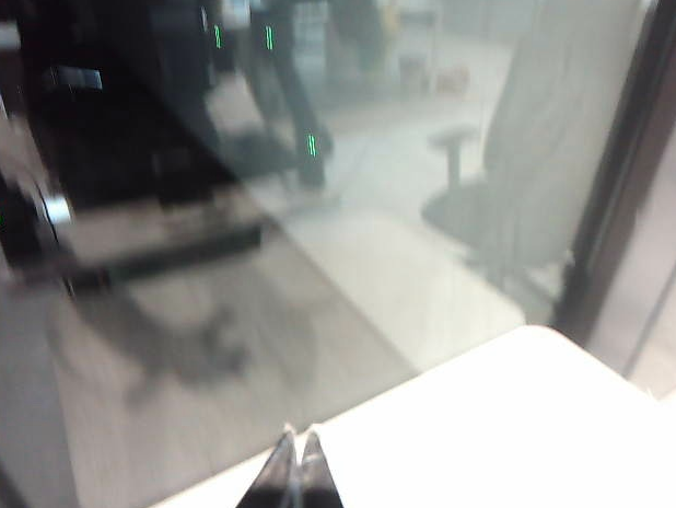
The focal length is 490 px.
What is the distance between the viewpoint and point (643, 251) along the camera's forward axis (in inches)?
33.10

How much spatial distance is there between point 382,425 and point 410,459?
0.061 m

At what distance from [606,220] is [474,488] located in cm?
49.1

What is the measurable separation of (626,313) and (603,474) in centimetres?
42.2

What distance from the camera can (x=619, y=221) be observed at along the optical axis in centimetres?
80.0

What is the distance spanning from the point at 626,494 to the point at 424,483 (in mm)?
244

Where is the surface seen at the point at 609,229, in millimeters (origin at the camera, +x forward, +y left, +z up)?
(819, -451, 41)

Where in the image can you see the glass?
(207,295)

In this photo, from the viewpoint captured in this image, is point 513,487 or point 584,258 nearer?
point 513,487

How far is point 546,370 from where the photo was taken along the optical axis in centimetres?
76.8

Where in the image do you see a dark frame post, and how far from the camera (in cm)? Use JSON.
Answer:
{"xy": [617, 195], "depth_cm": 79.1}

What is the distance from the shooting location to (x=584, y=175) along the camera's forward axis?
787 mm

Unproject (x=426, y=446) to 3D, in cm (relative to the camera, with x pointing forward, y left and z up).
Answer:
(65.5, -11.6, -25.3)

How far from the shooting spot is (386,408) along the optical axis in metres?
0.706

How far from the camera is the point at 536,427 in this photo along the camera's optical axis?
680mm

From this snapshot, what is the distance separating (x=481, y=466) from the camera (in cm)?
63.0

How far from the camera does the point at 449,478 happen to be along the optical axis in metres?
0.616

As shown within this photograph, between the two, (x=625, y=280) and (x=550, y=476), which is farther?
(x=625, y=280)

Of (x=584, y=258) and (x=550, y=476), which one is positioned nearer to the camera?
(x=550, y=476)
